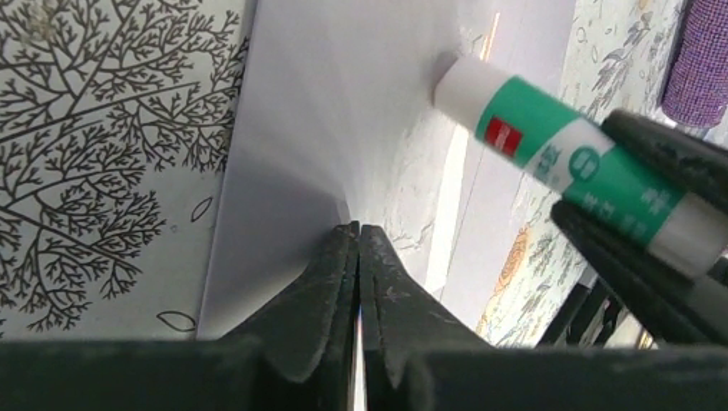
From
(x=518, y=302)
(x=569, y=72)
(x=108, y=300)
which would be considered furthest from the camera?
(x=518, y=302)

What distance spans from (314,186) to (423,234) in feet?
0.20

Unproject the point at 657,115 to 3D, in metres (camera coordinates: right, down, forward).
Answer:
(0.191, -0.059, 0.396)

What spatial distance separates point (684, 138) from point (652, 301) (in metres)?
0.03

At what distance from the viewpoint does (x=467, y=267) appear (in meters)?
0.23

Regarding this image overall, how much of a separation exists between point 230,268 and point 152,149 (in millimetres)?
35

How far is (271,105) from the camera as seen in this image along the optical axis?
4.60 inches

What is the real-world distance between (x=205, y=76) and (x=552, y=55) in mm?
153

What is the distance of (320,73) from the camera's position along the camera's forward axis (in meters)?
0.12

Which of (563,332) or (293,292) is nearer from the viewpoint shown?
(293,292)

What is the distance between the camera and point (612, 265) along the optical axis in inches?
5.11

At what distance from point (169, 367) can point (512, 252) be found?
245mm

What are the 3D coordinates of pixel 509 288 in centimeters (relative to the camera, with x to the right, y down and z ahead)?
(6.5, 3.7, 28.0)

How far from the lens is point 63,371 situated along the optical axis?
1.32 inches

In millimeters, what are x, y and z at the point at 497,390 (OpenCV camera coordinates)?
(7, 10, 33)

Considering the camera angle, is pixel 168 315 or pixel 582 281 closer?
pixel 168 315

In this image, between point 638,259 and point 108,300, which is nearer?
point 108,300

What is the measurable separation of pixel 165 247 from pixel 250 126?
1.05 inches

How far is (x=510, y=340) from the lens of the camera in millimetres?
317

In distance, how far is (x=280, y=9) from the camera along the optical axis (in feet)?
0.36

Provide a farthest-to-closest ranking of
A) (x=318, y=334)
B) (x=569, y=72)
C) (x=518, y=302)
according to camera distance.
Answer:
(x=518, y=302) > (x=569, y=72) > (x=318, y=334)

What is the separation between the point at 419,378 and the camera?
3.4 cm

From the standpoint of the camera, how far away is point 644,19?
29.4cm
